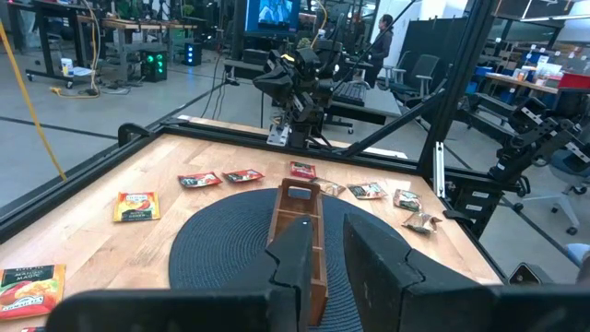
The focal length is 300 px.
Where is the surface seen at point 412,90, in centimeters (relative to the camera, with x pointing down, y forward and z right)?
(-103.5, 394.8, 152.8)

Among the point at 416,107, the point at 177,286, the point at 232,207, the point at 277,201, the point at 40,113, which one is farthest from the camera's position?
the point at 40,113

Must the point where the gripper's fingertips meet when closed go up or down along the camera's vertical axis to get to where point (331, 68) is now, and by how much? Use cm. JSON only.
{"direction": "up", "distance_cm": 25.0}

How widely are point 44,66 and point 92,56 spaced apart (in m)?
0.629

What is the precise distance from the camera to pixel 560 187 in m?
3.081

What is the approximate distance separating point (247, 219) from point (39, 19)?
4482 millimetres

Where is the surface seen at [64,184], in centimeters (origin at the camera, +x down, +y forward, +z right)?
(2.6, 48.8, -38.4)

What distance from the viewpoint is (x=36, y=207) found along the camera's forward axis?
42.8 centimetres

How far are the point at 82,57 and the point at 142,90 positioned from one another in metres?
0.797

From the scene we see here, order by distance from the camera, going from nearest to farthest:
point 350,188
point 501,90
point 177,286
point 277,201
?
point 177,286
point 277,201
point 350,188
point 501,90

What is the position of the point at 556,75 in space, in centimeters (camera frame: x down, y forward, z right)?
(-108.9, 343.5, 301.1)

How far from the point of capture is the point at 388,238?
0.267ft

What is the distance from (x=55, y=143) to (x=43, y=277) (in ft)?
8.742

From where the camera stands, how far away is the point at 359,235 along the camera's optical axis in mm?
84

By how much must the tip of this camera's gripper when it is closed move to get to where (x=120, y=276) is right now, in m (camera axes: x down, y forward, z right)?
(0.113, 0.254, -0.228)

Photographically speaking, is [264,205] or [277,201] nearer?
[277,201]

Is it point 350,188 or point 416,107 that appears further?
point 416,107

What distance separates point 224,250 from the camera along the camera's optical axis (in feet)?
1.418

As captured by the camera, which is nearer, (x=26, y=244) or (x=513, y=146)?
(x=26, y=244)

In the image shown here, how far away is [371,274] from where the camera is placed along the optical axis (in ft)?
0.246

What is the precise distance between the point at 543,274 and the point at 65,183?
751mm

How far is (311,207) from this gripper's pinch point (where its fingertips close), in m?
0.421

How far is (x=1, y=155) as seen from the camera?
2101mm

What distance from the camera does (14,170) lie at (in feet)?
6.460

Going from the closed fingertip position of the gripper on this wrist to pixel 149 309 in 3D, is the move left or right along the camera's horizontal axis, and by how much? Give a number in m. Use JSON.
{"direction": "left", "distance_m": 0.028}

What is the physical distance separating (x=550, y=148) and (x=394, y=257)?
92.0cm

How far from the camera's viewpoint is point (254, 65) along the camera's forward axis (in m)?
1.254
